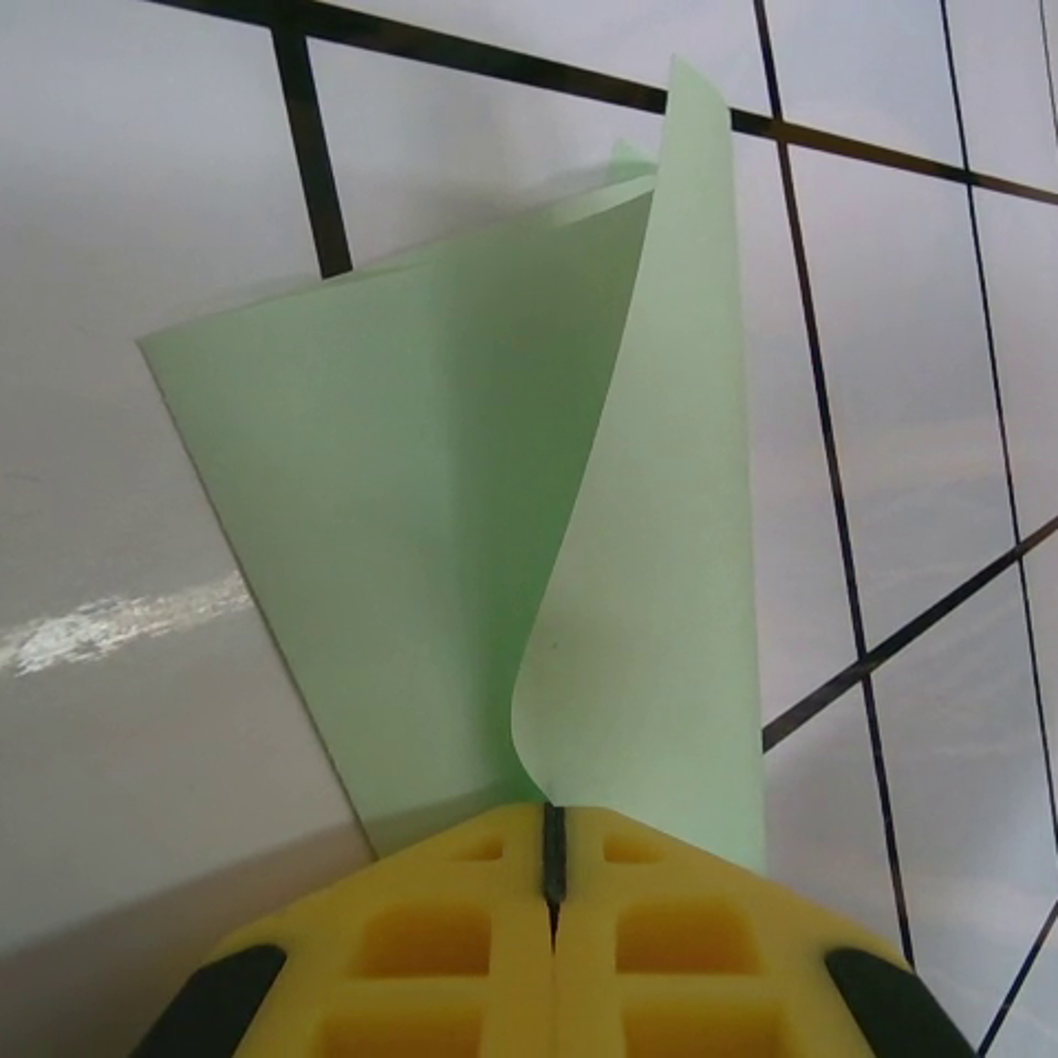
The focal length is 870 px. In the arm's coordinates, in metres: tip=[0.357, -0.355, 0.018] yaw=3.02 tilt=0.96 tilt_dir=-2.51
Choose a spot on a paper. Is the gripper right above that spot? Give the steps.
Paper: at (470, 446)
Where the gripper would land: (503, 840)
Gap right in the image: about -0.008 m
Gap up in the image: about 0.043 m
Image right, in the arm's axes = (cos(yaw), sin(yaw)) = (cos(3.02), sin(3.02)) = (-0.993, 0.121)
Image up, in the arm's axes = (-sin(yaw), cos(yaw)) = (-0.121, -0.993)
Move = gap right * image right + gap up * image up = -0.008 * (-0.993, 0.121) + 0.043 * (-0.121, -0.993) = (0.003, -0.044) m
Target = tip + move = (0.357, -0.355) + (0.003, -0.044) = (0.360, -0.399) m
Length of the move = sqrt(0.003^2 + (-0.044)^2) = 0.044 m
Lined up (within 0.02 m)? 0.044 >= 0.02, so no
